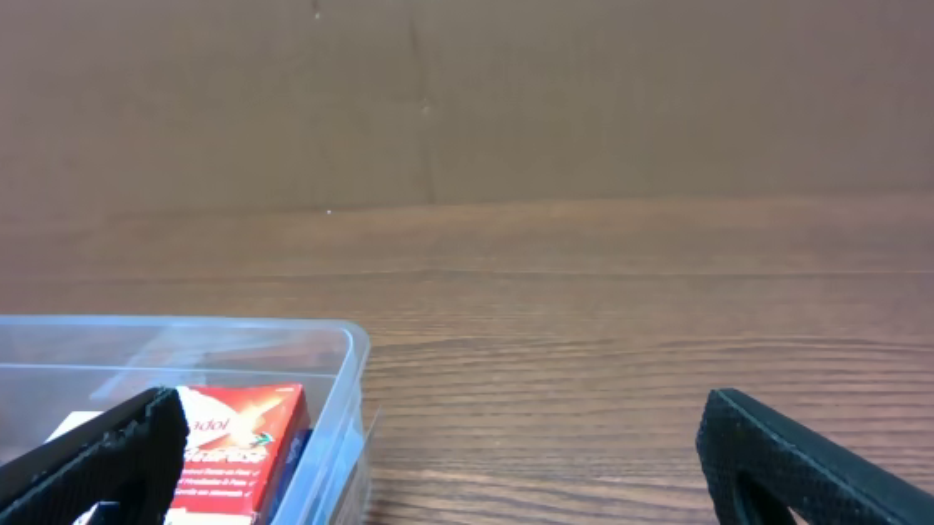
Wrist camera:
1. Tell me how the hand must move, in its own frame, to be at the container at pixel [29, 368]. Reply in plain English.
It's 25 centimeters to the left, 15 centimeters down and 19 centimeters forward in the gripper's frame.
